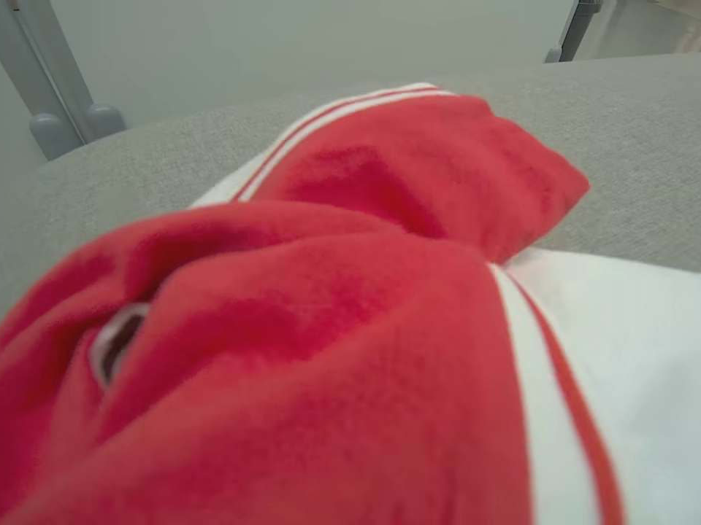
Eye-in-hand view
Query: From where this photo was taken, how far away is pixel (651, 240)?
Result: Roughly 154 millimetres from the viewpoint.
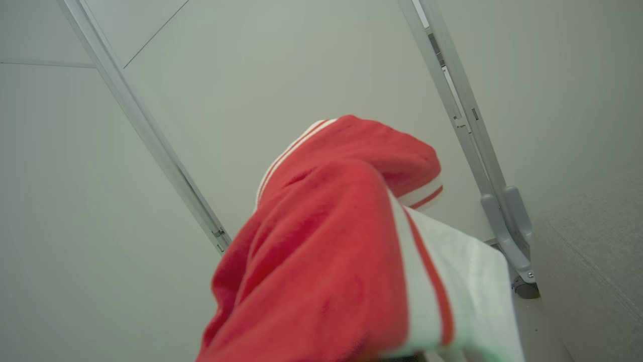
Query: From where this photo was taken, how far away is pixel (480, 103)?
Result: Roughly 686 millimetres from the viewpoint.
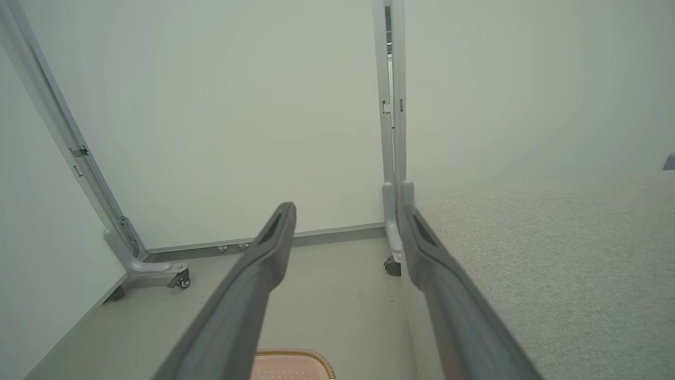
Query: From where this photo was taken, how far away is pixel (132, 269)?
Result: Roughly 861 millimetres from the viewpoint.
